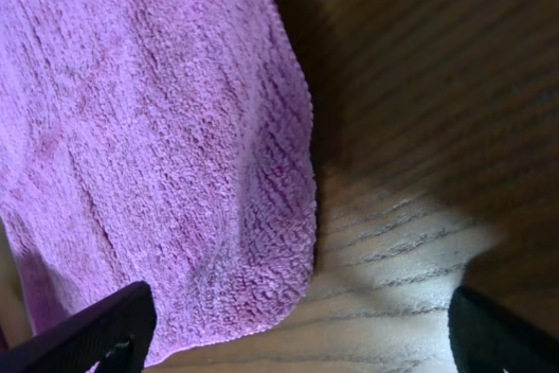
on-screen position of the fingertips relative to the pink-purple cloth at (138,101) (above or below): below
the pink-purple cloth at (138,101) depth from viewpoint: 6.3 in
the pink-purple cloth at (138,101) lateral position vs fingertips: left by 3.0 in
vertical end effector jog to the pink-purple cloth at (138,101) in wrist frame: up by 1.6 in
